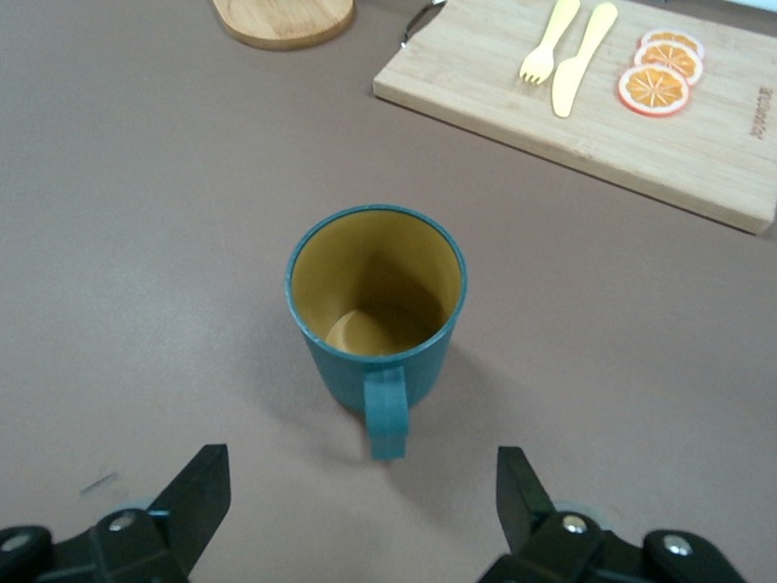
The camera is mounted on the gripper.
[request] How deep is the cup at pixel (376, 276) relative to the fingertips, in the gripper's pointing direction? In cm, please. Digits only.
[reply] 12.3
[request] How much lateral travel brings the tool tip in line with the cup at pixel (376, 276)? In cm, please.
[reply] 0.1 right
